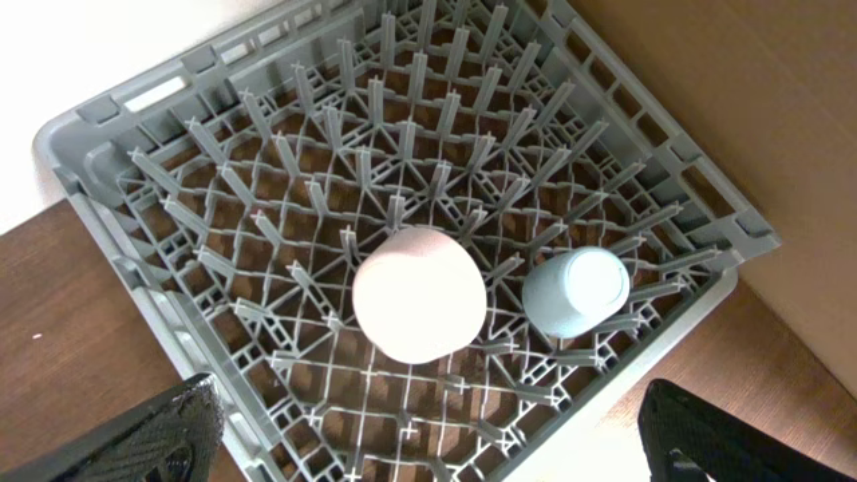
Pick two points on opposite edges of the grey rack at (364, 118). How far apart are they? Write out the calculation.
Real span: about 48.9 cm
Edges: (179, 370), (633, 76)
Span in the image = sqrt((633 - 179)^2 + (370 - 76)^2) = 541 px
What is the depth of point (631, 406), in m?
0.452
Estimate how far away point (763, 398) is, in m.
0.469
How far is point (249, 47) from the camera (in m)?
0.435
